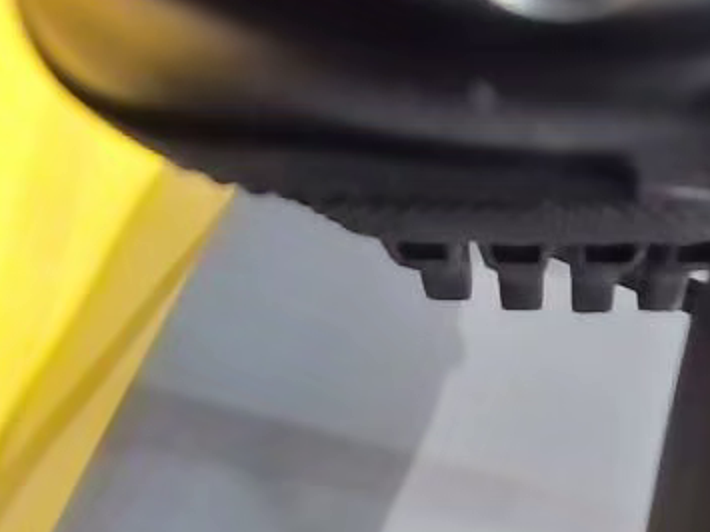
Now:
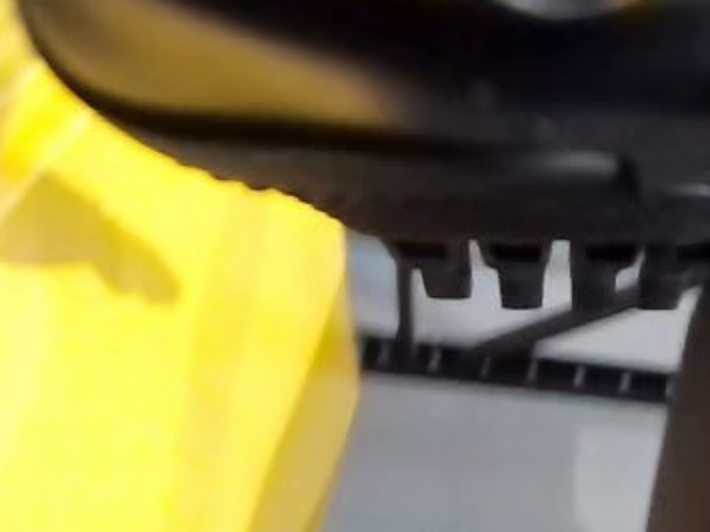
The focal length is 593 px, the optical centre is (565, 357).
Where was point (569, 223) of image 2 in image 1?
on the gripper
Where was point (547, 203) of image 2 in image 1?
on the gripper
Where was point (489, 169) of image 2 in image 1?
on the gripper
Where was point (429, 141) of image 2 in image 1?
on the gripper
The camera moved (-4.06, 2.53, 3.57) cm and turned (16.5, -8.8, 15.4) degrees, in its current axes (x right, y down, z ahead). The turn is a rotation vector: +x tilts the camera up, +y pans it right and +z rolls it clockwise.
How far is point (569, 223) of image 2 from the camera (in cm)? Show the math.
Match in image 1: it moves with the camera, so can't triangulate
Depth by eye ≈ 6.9 cm
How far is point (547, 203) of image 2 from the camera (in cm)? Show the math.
Match in image 1: it moves with the camera, so can't triangulate
Depth by eye ≈ 6.2 cm
